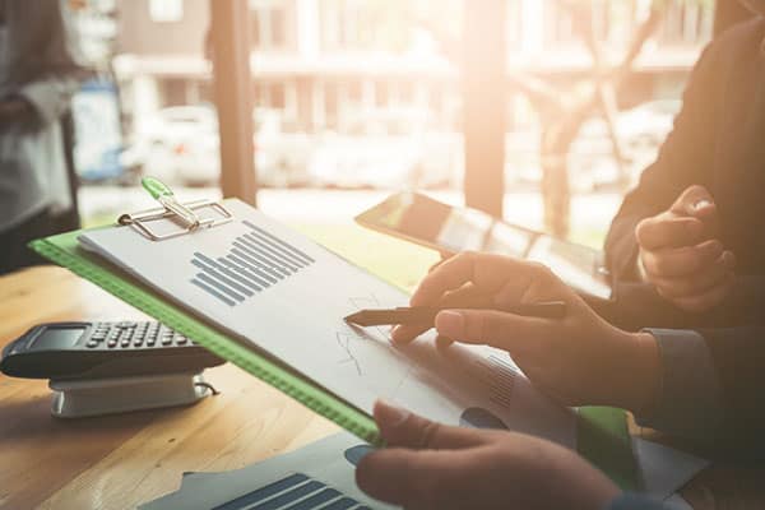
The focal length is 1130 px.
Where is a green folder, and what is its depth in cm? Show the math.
Pixel: (311, 395)
Edges: (36, 247), (638, 472)
Size in the image = √((638 − 36)² + (472 − 247)²) = 643 px
True size ≈ 30.1 cm
Distance = focal length × true size / size in the image = 1130 × 30.1 / 643 = 52.9 cm
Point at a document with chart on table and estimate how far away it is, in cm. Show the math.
Pixel: (313, 327)
Edges: (91, 231), (573, 434)
Size in the image = √((573 − 91)² + (434 − 231)²) = 523 px
True size ≈ 26.6 cm
Distance = focal length × true size / size in the image = 1130 × 26.6 / 523 = 57.5 cm
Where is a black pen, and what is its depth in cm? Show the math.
Pixel: (431, 314)
Edges: (344, 319), (564, 309)
Size in the image = √((564 − 344)² + (319 − 309)²) = 220 px
True size ≈ 11.4 cm
Distance = focal length × true size / size in the image = 1130 × 11.4 / 220 = 58.6 cm
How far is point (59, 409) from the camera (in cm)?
66.7
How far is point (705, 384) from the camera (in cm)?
59.8
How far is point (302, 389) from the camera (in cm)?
50.0
